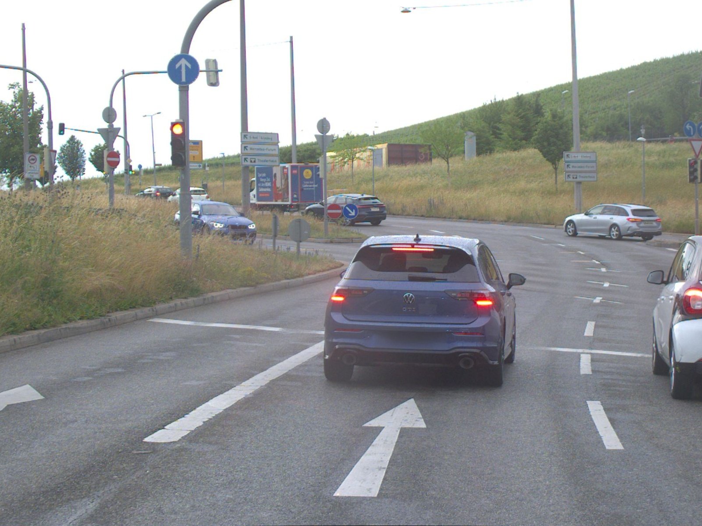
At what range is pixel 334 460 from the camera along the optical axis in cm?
992

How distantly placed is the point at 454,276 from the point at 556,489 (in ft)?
16.9

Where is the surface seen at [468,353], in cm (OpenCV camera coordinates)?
(110, 84, 1403)

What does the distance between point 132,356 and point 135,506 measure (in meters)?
8.87

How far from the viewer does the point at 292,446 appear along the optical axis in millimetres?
10565

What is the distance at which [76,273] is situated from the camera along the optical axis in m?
22.2

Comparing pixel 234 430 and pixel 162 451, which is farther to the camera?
pixel 234 430

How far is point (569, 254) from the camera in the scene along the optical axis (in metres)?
47.3

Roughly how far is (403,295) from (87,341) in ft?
19.4

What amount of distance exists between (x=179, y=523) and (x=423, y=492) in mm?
1632

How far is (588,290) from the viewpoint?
32.4m

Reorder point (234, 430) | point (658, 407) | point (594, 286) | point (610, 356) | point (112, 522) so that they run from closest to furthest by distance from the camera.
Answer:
point (112, 522) < point (234, 430) < point (658, 407) < point (610, 356) < point (594, 286)

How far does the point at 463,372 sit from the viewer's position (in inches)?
553

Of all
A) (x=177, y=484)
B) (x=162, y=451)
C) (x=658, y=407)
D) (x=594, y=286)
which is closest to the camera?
(x=177, y=484)

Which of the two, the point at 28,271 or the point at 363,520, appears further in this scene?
the point at 28,271

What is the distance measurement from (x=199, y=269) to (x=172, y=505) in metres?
17.7

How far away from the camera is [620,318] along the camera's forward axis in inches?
998

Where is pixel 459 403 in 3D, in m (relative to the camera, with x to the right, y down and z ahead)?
(0.96, 1.24, 13.34)

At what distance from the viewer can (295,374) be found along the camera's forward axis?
15438 mm

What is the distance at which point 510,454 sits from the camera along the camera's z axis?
34.2ft

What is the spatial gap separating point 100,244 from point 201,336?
4.55m

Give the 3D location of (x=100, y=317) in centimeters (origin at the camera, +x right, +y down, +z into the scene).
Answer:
(-343, 74, 2064)

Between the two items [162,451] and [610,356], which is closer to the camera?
[162,451]
